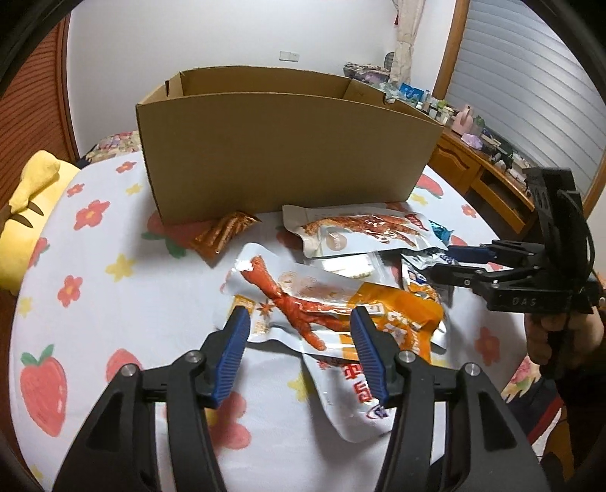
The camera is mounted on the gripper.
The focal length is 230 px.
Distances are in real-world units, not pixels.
[INFO] Euclidean the spot at (x=283, y=63)–the spot at (x=385, y=81): 92 cm
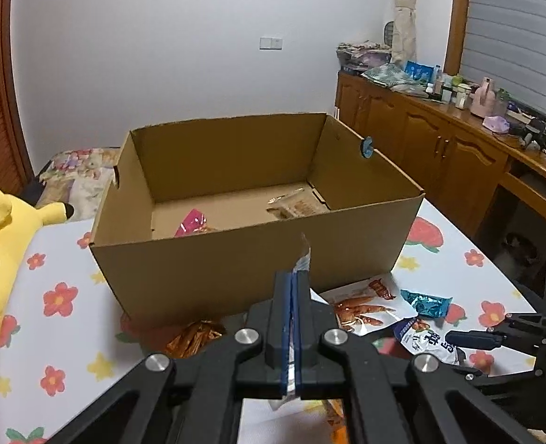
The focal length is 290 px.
[INFO] Euclidean the spot at (x=385, y=11)–the spot at (x=482, y=217): 189 cm
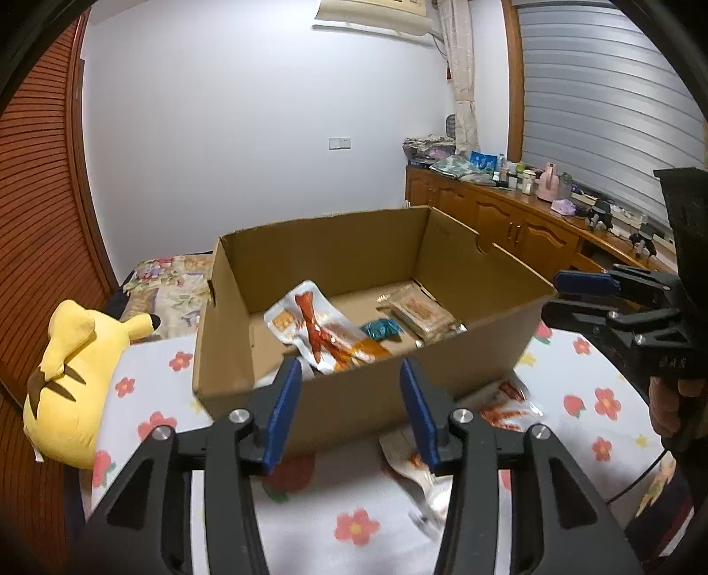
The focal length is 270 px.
[INFO] Euclidean the spot at (x=311, y=150)–the spot at (x=305, y=213): 50 cm
